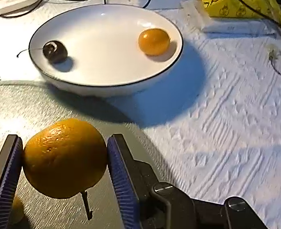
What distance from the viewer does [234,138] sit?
0.734 feet

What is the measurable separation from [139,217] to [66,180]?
4.6 centimetres

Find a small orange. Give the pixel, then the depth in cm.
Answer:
(154, 41), 27.6 cm

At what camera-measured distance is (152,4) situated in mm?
385

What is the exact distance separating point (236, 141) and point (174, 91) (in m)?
0.084

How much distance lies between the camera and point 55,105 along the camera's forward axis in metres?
0.236

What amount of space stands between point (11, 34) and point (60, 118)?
19.9 cm

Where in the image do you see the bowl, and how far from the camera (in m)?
[174,59], 0.249 m

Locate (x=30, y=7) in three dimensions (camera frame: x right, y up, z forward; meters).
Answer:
(-0.191, 0.191, 0.391)

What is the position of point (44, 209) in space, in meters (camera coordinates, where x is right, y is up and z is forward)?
(-0.064, -0.071, 0.165)

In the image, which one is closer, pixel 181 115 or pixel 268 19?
pixel 181 115

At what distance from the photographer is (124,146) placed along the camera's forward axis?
0.368 ft

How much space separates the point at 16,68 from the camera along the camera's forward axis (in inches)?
10.75

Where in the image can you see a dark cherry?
(54, 51)

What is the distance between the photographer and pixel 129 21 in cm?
33.0

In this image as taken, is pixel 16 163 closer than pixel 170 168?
Yes

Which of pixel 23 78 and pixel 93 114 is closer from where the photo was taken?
pixel 93 114

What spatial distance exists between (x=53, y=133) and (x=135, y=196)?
0.051 metres

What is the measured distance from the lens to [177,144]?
21.8cm

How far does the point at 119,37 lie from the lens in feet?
1.041
